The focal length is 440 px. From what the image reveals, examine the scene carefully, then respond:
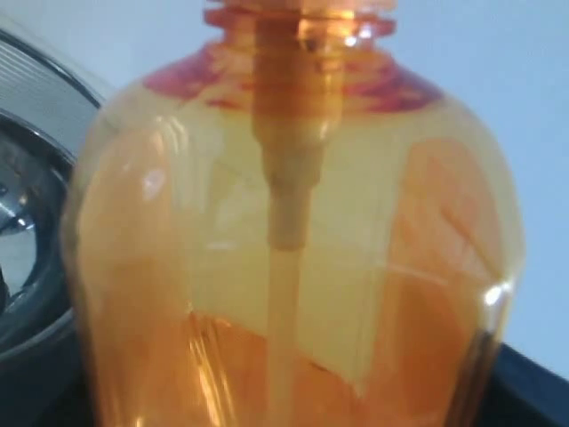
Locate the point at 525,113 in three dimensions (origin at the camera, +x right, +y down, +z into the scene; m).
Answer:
(0.218, -0.072, 0.397)

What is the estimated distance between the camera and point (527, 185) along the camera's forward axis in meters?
0.425

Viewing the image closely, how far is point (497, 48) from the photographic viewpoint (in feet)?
1.239

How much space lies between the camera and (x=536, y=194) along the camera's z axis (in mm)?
429

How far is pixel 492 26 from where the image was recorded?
373mm

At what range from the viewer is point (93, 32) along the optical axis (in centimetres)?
42.9

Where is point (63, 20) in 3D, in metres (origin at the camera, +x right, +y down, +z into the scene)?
(-0.211, -0.166, 0.426)

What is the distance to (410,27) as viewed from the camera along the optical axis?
382 mm

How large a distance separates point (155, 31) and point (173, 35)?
1.9cm

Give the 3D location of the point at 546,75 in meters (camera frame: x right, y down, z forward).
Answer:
(0.226, -0.102, 0.380)

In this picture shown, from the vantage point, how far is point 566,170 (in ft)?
1.377

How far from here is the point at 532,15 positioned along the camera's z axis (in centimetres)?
36.6

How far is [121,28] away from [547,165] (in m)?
0.426

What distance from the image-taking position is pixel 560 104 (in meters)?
0.389
